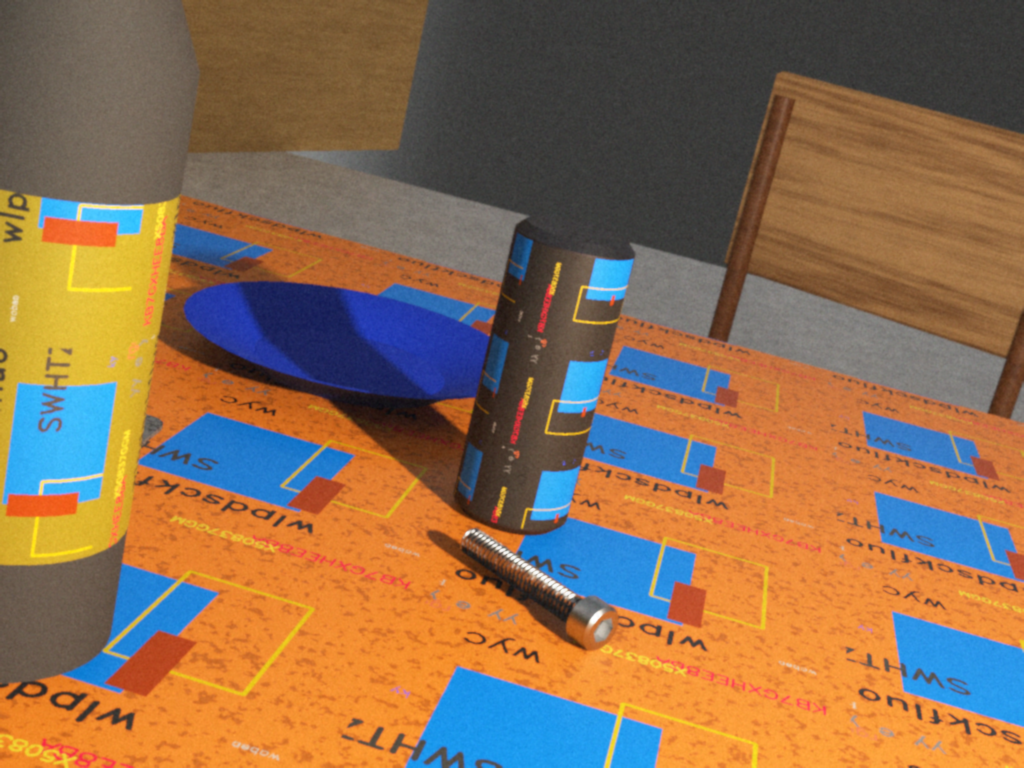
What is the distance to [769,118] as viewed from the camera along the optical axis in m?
1.852

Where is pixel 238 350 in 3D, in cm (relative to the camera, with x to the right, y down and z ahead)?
(-14.3, -1.7, 74.3)

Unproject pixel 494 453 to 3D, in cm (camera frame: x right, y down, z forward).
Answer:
(-0.8, 3.0, 61.7)

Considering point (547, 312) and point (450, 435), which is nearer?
point (547, 312)

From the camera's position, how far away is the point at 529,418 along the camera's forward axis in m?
0.608

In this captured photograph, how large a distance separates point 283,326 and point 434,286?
0.209 meters

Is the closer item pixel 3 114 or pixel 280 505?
pixel 3 114

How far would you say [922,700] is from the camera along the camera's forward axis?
1.851 ft

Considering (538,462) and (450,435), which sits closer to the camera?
(538,462)

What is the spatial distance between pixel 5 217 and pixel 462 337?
1.563 feet

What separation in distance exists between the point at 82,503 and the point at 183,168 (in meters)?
0.103

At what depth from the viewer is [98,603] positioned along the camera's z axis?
0.445 meters

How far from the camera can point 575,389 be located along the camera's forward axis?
0.608 meters

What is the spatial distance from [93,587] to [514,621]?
17.2cm

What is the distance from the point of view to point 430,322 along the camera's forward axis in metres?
0.861

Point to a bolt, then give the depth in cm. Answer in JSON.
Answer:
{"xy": [547, 593], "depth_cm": 55.2}

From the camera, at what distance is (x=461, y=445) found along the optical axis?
0.720 meters

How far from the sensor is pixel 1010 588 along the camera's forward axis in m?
0.704

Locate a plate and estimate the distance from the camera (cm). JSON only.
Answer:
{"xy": [343, 342], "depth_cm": 82.5}
